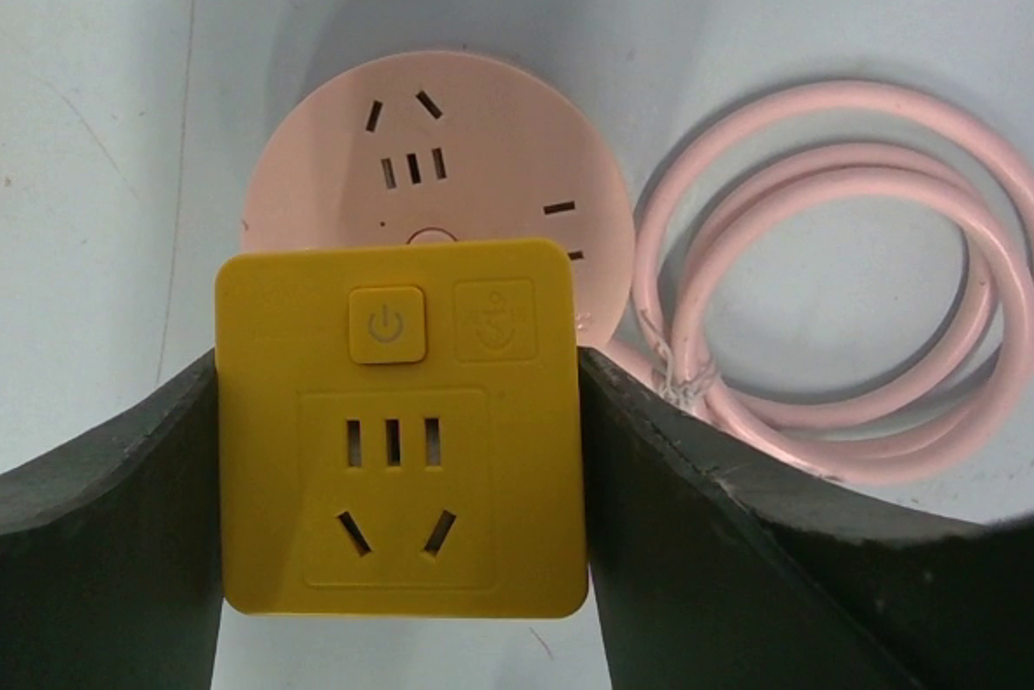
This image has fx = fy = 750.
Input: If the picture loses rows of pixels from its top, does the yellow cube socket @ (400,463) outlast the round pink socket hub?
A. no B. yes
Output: B
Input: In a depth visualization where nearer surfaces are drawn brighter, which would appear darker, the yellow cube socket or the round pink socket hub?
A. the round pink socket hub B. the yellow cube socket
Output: A
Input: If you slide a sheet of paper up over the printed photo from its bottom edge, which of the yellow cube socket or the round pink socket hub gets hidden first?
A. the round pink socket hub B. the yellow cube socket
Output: B
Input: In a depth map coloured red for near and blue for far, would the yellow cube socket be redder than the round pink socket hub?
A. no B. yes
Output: B
